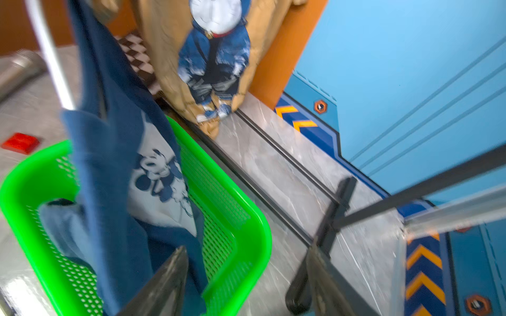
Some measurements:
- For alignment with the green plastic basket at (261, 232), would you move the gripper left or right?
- right
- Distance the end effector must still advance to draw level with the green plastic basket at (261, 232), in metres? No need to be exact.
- about 0.16 metres
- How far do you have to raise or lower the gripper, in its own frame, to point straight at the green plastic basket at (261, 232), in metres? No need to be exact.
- 0.17 metres down
